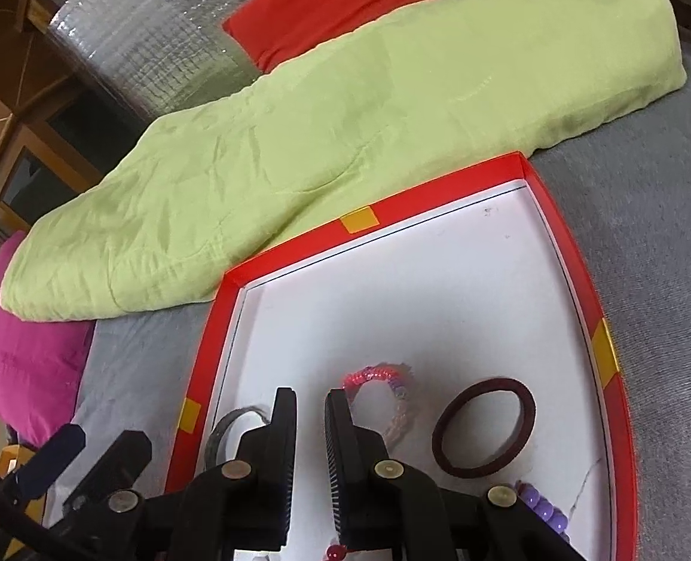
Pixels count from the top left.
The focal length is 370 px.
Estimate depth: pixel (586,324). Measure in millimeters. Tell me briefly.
Roughly 149 mm from the viewpoint.

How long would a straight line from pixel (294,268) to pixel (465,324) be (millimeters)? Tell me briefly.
Estimated: 156 mm.

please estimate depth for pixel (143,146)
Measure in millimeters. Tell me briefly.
Close to 540 mm.

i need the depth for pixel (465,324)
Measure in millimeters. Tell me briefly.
Roughly 193 mm.

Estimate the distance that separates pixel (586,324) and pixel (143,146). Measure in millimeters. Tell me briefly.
Roughly 659 mm.

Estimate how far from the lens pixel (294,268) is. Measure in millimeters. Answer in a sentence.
It's 302 mm away.

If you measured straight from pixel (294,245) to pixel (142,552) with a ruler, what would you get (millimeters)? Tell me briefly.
About 250 mm, straight-line.

